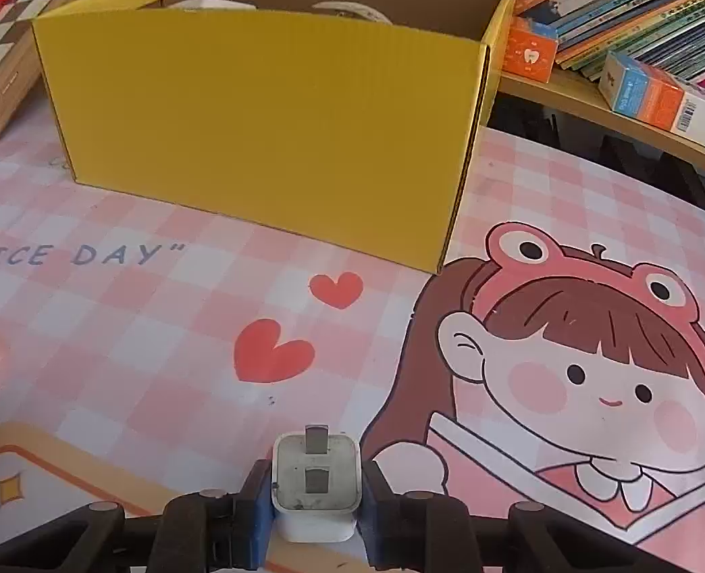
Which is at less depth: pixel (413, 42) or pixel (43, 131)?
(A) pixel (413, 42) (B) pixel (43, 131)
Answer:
(A) pixel (413, 42)
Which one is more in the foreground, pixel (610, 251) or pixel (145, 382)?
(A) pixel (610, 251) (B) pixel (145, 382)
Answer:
(B) pixel (145, 382)
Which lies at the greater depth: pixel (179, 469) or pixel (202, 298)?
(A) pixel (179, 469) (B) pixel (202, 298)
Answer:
(B) pixel (202, 298)
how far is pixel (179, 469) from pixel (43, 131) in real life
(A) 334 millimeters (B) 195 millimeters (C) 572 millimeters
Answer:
(A) 334 millimeters
